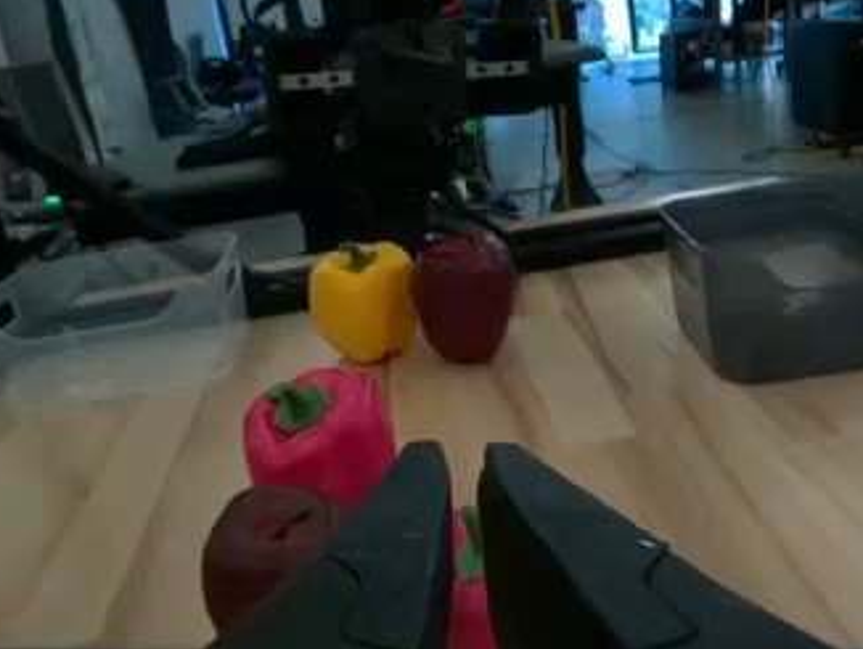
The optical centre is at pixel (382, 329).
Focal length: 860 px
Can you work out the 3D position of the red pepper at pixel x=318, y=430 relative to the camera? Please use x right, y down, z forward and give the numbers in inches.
-1.2, 1.7, 15.1
